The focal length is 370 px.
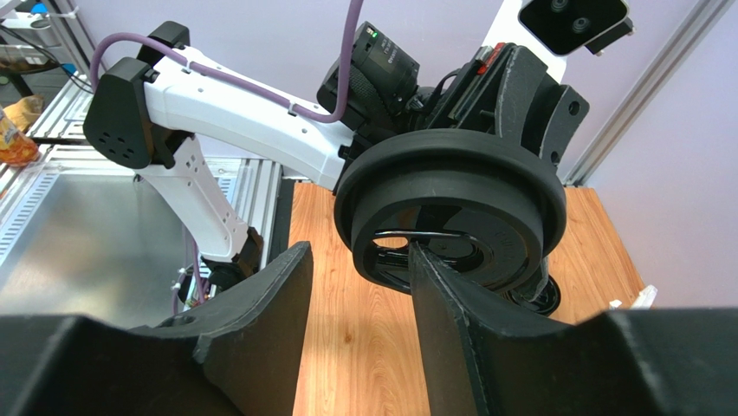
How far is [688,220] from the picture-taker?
0.645 meters

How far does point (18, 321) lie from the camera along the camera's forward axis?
1.33 inches

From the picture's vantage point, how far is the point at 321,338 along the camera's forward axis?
2.060 feet

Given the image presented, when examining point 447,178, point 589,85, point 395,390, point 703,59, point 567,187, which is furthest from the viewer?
point 567,187

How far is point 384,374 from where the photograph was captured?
23.60 inches

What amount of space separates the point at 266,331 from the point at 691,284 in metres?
0.813

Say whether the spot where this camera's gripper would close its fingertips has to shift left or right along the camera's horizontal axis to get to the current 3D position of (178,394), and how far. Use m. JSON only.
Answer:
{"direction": "left", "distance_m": 0.024}

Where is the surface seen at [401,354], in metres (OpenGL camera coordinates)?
(0.062, -0.249, -0.620)

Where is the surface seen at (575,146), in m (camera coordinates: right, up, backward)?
(0.487, 0.137, -0.857)

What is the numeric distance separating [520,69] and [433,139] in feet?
0.338

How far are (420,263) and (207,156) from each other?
832mm

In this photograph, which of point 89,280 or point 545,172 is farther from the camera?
point 89,280

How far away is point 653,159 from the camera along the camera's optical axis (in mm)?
717

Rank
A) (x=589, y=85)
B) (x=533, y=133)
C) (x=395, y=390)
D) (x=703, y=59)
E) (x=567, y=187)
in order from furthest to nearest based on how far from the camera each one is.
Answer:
(x=567, y=187)
(x=589, y=85)
(x=703, y=59)
(x=395, y=390)
(x=533, y=133)

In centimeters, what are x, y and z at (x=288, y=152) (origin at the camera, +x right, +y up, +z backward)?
(-6.9, 4.8, -33.9)

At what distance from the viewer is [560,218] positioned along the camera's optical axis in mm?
129

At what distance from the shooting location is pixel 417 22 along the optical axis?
0.644 meters

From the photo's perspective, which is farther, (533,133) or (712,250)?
(712,250)

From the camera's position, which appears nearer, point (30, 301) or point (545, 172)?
point (545, 172)

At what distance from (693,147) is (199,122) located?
0.778 metres

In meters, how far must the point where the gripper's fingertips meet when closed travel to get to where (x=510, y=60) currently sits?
0.128

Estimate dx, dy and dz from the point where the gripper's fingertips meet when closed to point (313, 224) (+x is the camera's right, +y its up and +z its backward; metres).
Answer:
(-0.105, -0.022, -0.618)

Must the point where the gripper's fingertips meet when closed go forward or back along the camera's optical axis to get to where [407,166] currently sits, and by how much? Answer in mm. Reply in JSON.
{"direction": "back", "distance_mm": 22}

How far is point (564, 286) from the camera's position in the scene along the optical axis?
0.718 metres

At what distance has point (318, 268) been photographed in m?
0.708

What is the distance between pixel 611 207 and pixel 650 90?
251mm

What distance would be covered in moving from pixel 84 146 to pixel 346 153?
2.711ft
